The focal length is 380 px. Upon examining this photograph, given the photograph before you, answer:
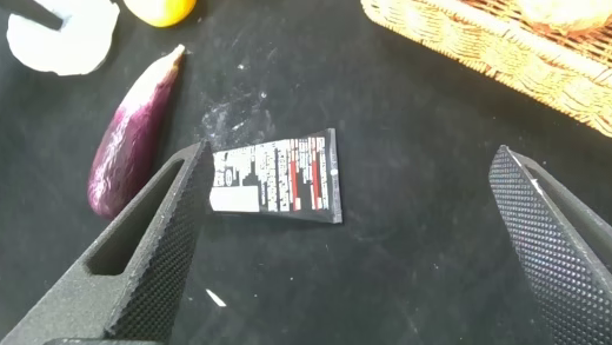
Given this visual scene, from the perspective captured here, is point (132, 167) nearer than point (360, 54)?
No

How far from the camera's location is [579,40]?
254 mm

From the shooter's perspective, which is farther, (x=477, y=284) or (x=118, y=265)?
(x=477, y=284)

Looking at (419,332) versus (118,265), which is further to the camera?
(419,332)

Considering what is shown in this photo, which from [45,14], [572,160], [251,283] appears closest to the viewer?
[572,160]

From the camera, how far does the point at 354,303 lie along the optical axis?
0.282 metres

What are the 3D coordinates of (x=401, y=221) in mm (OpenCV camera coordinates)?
(72, 37, 282)

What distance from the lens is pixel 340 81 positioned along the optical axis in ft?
1.053

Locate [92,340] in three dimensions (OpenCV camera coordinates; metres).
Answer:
(-0.036, 0.028, 0.065)

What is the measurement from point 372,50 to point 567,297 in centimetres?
26.5

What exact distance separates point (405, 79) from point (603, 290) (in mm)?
248

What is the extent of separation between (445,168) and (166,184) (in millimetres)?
224

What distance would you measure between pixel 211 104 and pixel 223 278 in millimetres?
158

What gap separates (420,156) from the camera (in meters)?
0.286

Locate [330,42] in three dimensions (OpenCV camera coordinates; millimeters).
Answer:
(21, -112, 331)

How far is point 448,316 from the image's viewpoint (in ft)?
0.847

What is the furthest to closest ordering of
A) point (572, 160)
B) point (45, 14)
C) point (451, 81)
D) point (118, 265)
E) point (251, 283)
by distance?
point (45, 14) → point (251, 283) → point (451, 81) → point (572, 160) → point (118, 265)

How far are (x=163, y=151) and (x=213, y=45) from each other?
113 millimetres

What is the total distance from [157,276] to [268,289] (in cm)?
23.4

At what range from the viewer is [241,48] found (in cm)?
36.2

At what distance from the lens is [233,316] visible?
1.028 ft

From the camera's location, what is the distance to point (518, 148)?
26.3cm

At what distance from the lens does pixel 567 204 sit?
0.096m
